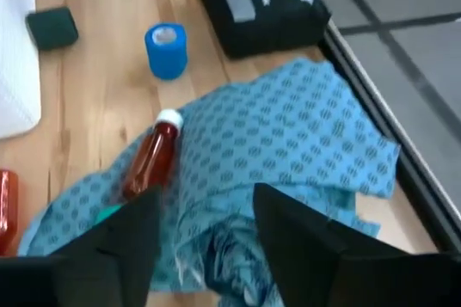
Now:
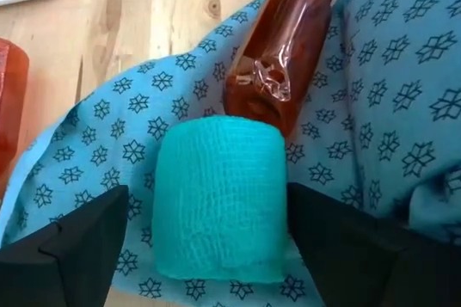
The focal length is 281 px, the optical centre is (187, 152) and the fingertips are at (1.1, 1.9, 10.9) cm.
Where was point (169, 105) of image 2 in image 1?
[99, 199]
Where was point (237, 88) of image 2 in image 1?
[127, 190]
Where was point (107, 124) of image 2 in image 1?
[69, 211]
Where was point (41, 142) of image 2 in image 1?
[34, 225]
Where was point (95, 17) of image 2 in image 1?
[54, 144]
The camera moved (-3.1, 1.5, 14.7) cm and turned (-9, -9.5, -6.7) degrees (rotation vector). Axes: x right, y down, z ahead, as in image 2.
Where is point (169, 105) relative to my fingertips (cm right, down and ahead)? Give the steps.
Match in image 1: (99, 199)
Lens distortion: small
Without the rotation = (99, 199) rotated by (9, 9.5, 6.7) degrees = (147, 146)
Parallax in y = 146 - 105 = 41 px
Pixels from centre = 146 - 152 = -6 px
Depth = (focal length · move down - pixels from centre · move ahead) / parallax = (281 · 1.5 - (-6) · 14.7) / 41 = (421.5 - (-88.2)) / 41 = 509.7 / 41 = 12.4 cm
Right of the camera = (x - centre x) · depth / focal length = (169 - 187) · 12.4 / 281 = -0.8 cm
Down from the camera = (y - centre y) · depth / focal length = (105 - 152) · 12.4 / 281 = -2.1 cm
From the fingertips = (right, down, depth) - fingertips = (-0.8, -2.1, 12.4) - (1.1, 1.9, 10.9) = (-1.9, -4.0, 1.5) cm
Would closing now pinch that exact spot? no
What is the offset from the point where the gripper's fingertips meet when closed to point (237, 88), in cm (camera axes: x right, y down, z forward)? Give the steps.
Match in image 1: (127, 190)
Lens distortion: small
Without the rotation = (127, 190) rotated by (9, 9.5, 6.7) degrees = (173, 141)
Parallax in x = 173 - 237 = -64 px
Pixels from centre = 173 - 187 = -14 px
Depth = (focal length · move right - pixels from centre · move ahead) / parallax = (281 · (-3.1) - (-14) · 14.7) / (-64) = (-871.1 - (-205.8)) / (-64) = -665.3 / (-64) = 10.4 cm
Right of the camera = (x - centre x) · depth / focal length = (237 - 187) · 10.4 / 281 = 1.9 cm
Down from the camera = (y - centre y) · depth / focal length = (88 - 152) · 10.4 / 281 = -2.4 cm
From the fingertips = (right, down, depth) - fingertips = (1.9, -2.4, 10.4) - (1.1, 1.9, 10.9) = (0.8, -4.3, -0.5) cm
Would closing now pinch that exact spot? no
